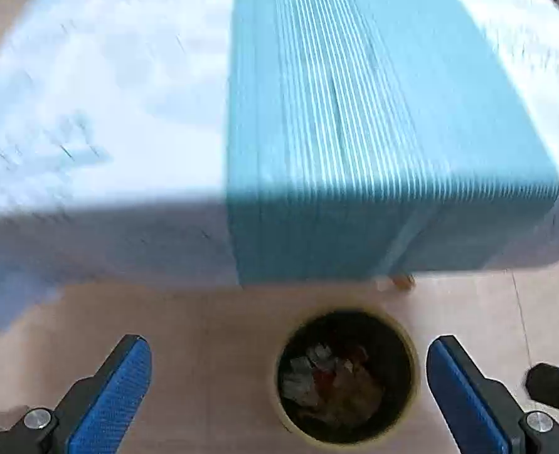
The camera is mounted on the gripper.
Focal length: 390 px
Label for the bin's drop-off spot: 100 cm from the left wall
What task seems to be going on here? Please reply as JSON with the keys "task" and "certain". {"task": "possibly putting rubbish in the bin or tidying around the table", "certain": false}
Tell me the distance from the camera to the tiled floor at (186,377). I need it in centimetres. Return JSON. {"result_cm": 76.4}
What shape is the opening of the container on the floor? Round
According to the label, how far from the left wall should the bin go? The label says the bin should go 100 cm from the left wall.
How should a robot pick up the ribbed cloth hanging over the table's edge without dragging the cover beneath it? Pinch only the top layer, lift gently
